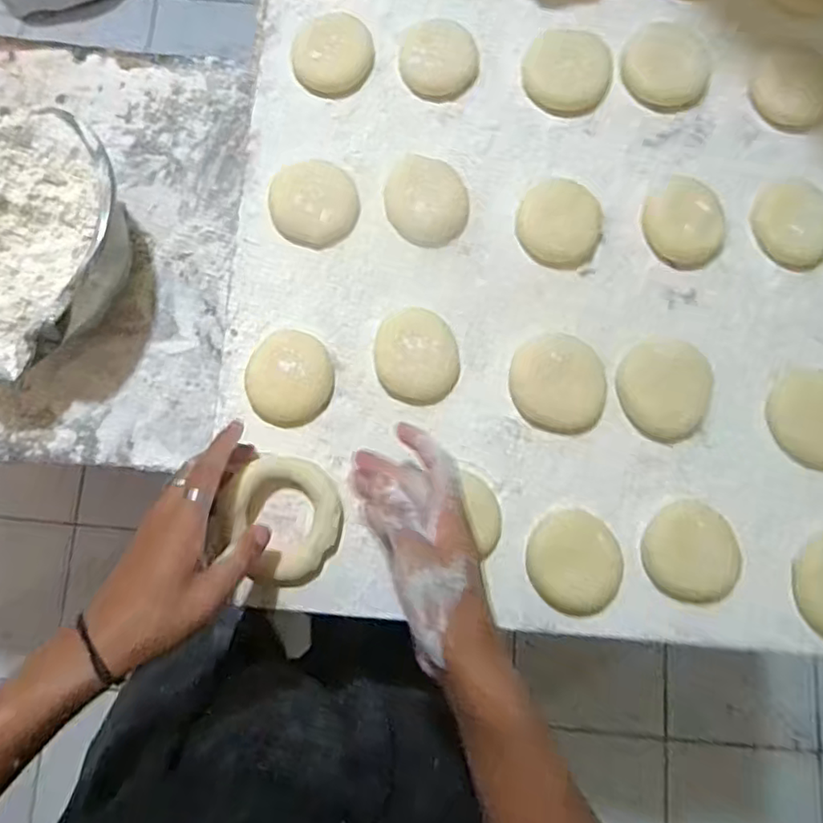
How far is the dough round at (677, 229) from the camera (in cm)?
47.6
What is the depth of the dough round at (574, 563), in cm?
43.2
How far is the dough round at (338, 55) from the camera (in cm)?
50.7
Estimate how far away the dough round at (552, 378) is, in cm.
45.0
